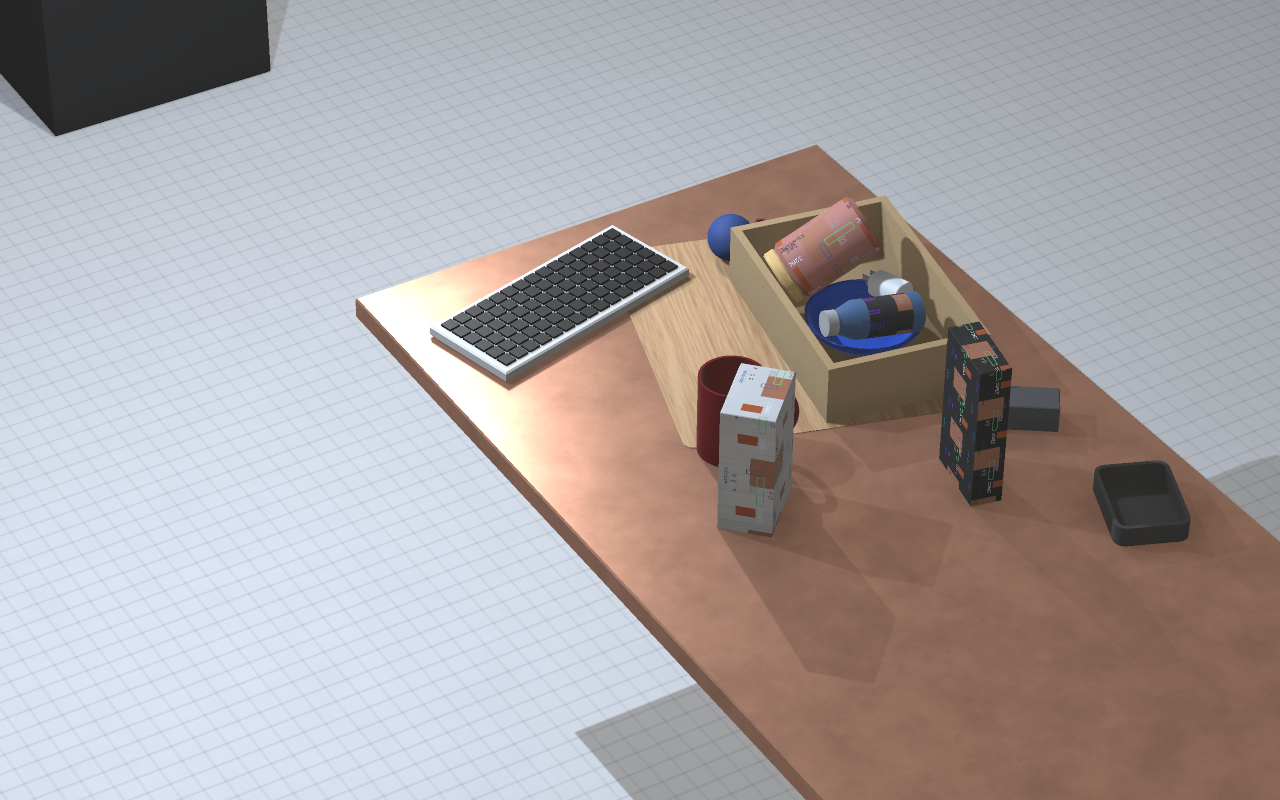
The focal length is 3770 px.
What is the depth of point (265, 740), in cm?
490.5
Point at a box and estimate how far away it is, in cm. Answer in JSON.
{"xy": [975, 413], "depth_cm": 408.6}
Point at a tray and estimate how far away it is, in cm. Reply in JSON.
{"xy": [1141, 503], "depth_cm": 416.1}
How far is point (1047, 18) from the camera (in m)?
6.36
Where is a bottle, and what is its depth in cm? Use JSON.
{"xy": [875, 317], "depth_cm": 431.2}
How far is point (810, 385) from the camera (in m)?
4.30
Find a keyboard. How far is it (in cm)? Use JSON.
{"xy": [558, 302], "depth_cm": 443.1}
